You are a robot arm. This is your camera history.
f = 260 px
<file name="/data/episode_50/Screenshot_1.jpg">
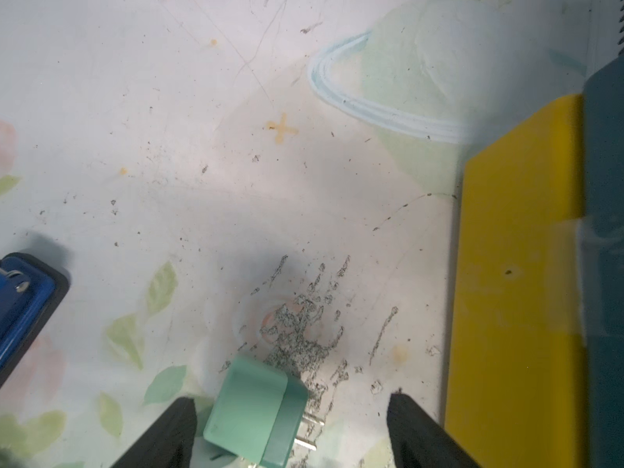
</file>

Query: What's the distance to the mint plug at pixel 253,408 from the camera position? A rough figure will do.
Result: 13 centimetres
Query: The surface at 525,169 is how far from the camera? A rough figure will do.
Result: 16 centimetres
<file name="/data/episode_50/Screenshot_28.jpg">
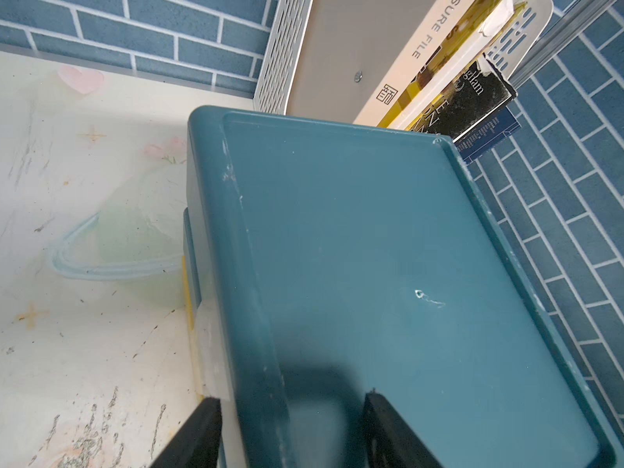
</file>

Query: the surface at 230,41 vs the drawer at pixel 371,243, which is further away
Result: The surface at 230,41
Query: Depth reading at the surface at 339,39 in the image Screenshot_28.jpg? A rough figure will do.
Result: 27 centimetres
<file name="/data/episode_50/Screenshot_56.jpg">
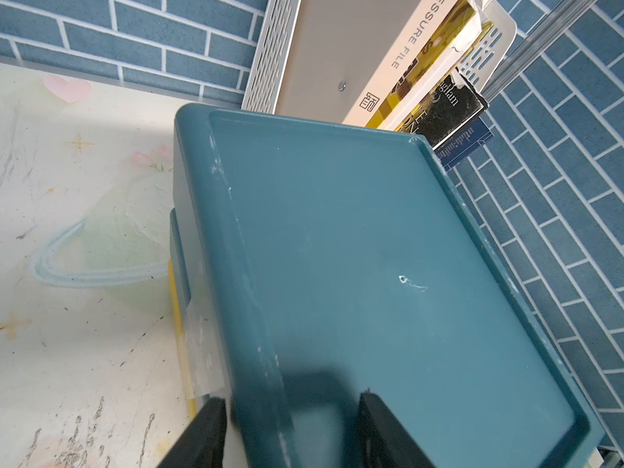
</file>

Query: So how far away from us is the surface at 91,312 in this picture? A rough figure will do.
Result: 25 centimetres
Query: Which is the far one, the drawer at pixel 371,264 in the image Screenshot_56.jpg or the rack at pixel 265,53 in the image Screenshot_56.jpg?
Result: The rack
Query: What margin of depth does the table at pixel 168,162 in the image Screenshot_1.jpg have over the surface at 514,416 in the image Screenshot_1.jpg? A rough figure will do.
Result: 5 centimetres
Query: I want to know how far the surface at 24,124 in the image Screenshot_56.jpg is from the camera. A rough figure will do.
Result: 30 centimetres
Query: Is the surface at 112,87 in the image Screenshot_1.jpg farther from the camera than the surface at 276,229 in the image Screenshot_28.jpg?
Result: Yes
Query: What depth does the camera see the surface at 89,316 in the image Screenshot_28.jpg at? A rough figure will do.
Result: 25 centimetres
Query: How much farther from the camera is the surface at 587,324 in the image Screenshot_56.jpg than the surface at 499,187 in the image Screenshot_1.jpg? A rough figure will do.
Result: 39 centimetres
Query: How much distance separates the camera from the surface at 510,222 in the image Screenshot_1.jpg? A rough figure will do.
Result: 16 centimetres
